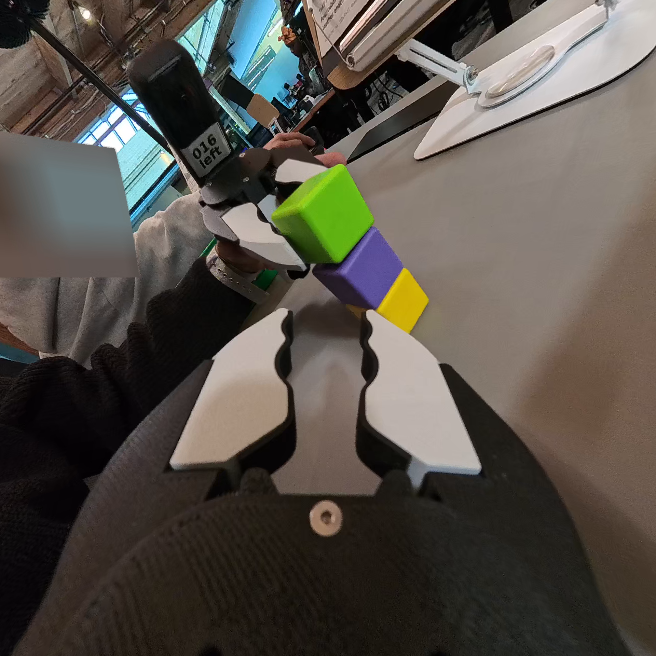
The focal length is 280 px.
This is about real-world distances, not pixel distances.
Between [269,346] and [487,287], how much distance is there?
0.17m

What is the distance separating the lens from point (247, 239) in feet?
0.65

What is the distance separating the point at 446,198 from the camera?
28.9 cm

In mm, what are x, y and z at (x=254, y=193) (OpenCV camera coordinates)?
(-63, -115, 235)

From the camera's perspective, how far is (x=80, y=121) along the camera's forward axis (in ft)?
14.79

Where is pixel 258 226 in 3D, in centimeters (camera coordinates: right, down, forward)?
(-5.1, -7.4, 20.1)

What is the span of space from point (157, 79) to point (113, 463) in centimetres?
23.3

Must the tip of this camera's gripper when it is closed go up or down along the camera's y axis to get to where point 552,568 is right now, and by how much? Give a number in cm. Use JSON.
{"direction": "down", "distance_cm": 4.9}

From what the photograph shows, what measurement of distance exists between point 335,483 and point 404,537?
16.2cm

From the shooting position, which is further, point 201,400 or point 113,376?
point 113,376

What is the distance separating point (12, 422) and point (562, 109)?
59.2 cm

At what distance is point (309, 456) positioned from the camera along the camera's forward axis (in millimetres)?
221

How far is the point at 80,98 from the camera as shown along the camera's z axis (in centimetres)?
435.5

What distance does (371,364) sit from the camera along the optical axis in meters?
0.10

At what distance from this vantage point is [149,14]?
4264 mm

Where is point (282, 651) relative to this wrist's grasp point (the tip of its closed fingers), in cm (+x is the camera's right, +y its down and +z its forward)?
(-0.6, 5.1, -10.9)

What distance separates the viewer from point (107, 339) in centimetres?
67.5

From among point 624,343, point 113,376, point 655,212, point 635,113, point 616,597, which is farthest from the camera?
point 113,376

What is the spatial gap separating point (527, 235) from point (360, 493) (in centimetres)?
21.3

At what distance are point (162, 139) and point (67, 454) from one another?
1.86 m

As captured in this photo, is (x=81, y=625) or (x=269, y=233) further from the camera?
(x=269, y=233)

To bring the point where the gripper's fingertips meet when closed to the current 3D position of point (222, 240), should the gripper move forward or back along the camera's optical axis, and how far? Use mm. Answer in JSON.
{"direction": "forward", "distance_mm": 72}

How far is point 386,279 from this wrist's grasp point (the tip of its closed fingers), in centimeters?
7.2

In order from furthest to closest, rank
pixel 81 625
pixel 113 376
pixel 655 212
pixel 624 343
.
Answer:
pixel 113 376, pixel 655 212, pixel 624 343, pixel 81 625

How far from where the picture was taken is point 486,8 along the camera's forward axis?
2385mm

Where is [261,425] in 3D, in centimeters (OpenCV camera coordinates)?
(-1.7, 2.6, 7.2)

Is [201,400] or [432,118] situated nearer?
[201,400]
